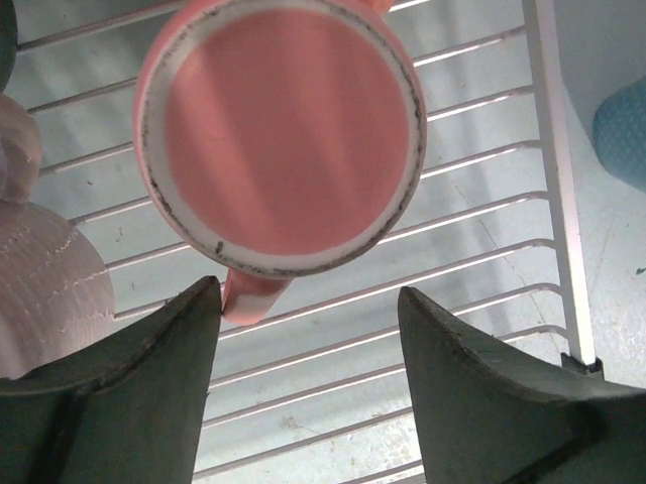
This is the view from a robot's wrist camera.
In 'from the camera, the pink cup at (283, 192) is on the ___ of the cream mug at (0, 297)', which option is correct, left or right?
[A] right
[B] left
A
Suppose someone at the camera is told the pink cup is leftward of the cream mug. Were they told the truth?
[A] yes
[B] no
B
